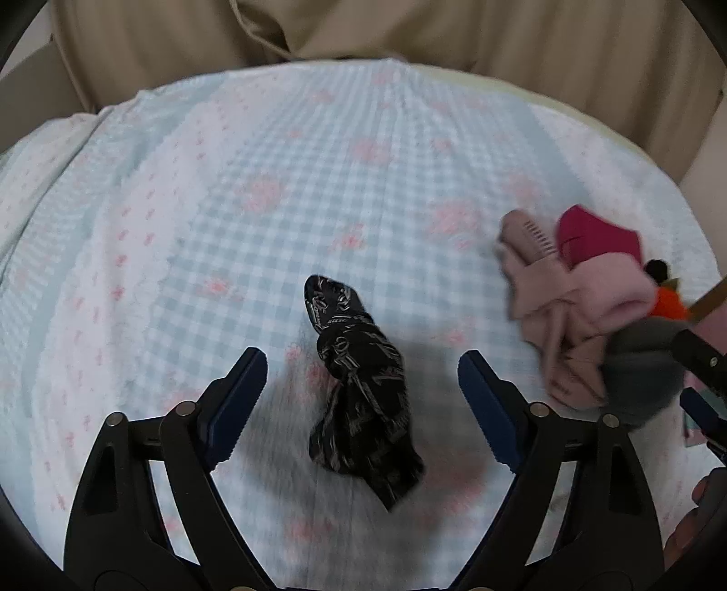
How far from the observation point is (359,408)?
0.10 metres

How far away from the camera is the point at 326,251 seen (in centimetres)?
18.7

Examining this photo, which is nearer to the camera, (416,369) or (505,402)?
(505,402)

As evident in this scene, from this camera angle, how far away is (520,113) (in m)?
0.33

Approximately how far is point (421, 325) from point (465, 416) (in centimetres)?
6.0

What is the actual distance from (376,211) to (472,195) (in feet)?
0.29

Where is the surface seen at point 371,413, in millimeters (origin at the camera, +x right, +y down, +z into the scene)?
(3, 50, 99)

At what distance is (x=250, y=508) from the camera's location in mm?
105

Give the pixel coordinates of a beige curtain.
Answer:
[454,36]

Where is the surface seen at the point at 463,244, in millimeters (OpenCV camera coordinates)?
(73, -28, 194)

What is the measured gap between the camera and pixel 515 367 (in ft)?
0.49

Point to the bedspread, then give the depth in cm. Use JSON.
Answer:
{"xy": [191, 191], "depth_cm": 21.8}

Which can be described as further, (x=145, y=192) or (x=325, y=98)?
(x=325, y=98)

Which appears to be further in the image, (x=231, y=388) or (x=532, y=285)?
(x=532, y=285)

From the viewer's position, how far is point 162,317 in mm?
158

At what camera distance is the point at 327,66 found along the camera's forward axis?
36.9cm

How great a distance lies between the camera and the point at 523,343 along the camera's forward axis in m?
0.16

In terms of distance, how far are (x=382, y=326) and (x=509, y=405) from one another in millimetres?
98

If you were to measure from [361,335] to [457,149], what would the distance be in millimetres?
230

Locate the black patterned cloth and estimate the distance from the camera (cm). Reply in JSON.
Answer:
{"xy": [361, 387], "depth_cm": 10.2}
